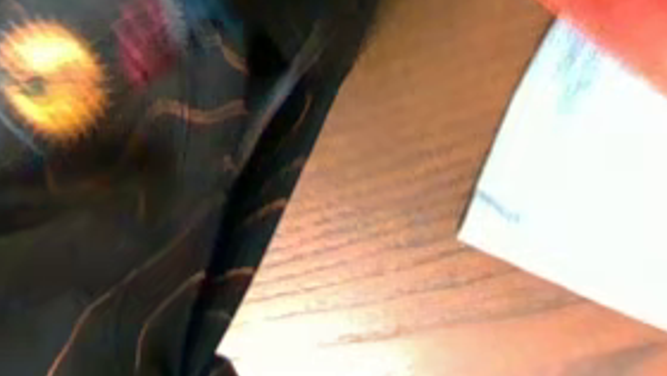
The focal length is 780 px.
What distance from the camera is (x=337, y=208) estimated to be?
263mm

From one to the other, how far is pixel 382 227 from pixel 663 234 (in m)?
0.08

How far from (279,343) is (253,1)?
0.383 feet

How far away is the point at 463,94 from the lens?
255 mm

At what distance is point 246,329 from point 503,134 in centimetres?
10.7

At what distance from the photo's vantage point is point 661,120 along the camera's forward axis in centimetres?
25.0

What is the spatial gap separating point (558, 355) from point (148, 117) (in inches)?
5.95

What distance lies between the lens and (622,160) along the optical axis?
252mm

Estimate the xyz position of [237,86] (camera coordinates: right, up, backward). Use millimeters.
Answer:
(-33, 34, -256)

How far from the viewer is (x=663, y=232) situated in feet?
0.83

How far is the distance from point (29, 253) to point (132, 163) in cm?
5.1

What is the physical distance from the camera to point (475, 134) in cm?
25.6

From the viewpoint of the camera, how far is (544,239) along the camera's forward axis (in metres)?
0.26

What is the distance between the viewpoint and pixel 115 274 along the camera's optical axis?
0.26 metres

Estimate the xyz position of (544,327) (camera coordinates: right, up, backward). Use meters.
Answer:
(0.063, -0.043, -0.261)

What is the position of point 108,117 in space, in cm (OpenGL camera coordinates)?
(-7.8, 2.4, -25.9)

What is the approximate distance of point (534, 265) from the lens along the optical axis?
25.9cm

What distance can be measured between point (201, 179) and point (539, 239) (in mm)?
108
